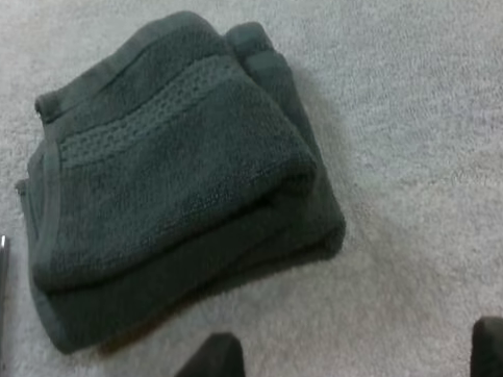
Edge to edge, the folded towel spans 16 centimeters.
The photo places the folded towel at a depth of 32 centimeters.
